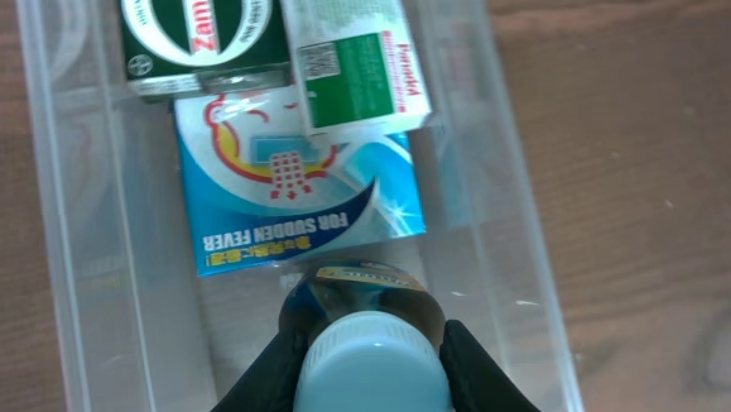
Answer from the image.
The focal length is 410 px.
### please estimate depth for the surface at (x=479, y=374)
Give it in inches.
2.7 in

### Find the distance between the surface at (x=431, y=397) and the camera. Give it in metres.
0.062 m

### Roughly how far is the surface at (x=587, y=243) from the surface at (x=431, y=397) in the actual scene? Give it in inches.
8.1 in

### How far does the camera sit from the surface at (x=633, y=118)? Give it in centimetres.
24.7 cm

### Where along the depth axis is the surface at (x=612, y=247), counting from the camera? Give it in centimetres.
23.5 cm

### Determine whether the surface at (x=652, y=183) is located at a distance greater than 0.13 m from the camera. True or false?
true

